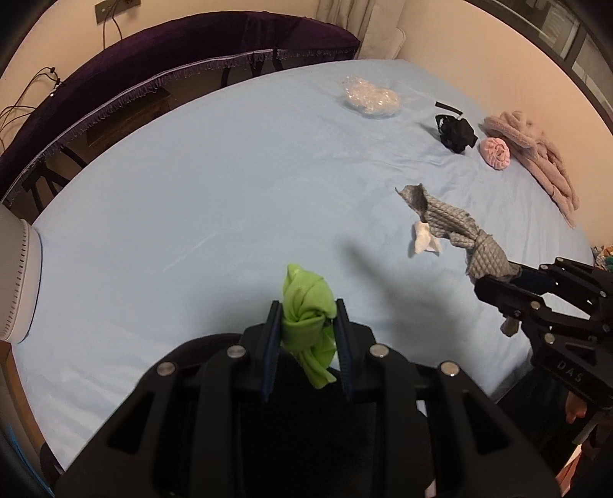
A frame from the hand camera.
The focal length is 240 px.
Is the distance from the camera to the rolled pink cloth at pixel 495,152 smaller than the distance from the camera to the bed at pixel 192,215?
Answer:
no
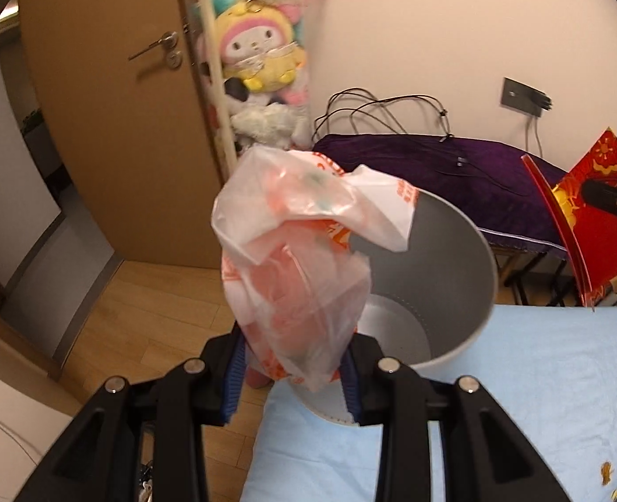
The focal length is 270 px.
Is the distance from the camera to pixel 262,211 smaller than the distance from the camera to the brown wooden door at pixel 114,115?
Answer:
yes
